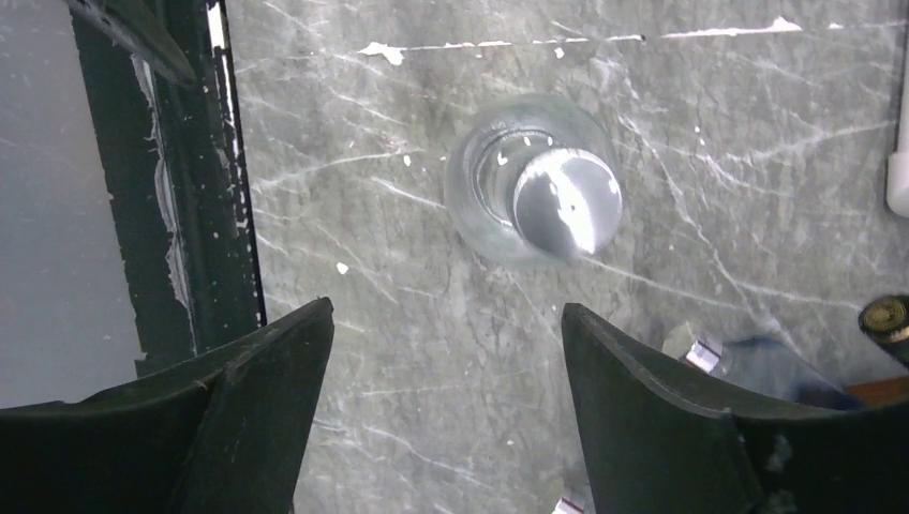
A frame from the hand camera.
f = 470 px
Input: Judging by the camera view, is the dark green wine bottle farther away than 6.1 in from the gripper's fingertips, straight-line?
Output: Yes.
Input: From the gripper's fingertips, is the silver cap at x=566, y=208 farther than 4 in away in a straight line?
Output: No.
